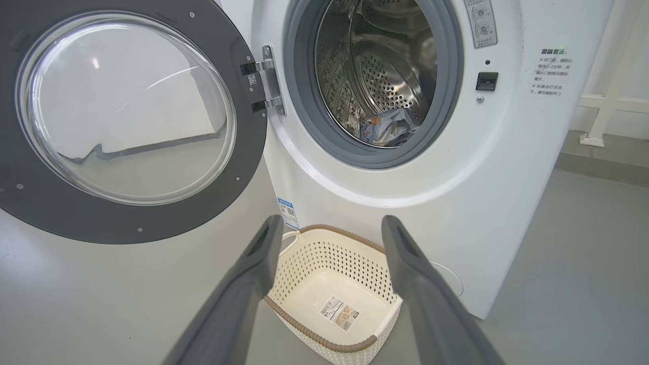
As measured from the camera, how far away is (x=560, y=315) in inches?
17.56

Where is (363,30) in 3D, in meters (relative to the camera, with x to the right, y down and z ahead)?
(0.109, -0.408, 0.670)

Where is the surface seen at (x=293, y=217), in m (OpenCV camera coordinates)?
(-0.084, 0.104, 0.712)

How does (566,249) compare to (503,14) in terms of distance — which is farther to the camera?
(566,249)

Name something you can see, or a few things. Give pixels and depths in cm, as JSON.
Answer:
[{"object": "drum", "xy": [385, 71], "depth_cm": 69.2}, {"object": "blue printed clothes", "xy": [388, 126], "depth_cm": 55.3}]

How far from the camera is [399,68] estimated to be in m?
0.668

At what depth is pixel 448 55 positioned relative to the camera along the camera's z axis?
296 millimetres

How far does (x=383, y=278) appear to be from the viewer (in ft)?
1.657

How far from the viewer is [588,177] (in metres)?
0.778

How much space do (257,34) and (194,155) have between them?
0.824 ft

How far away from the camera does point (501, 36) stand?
0.256 meters

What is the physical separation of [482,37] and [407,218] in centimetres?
28.4

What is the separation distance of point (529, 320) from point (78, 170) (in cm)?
77.8

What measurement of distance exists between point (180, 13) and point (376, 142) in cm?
41.0

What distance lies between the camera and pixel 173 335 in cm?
52.5

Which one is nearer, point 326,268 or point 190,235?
point 326,268

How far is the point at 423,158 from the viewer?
0.386 m
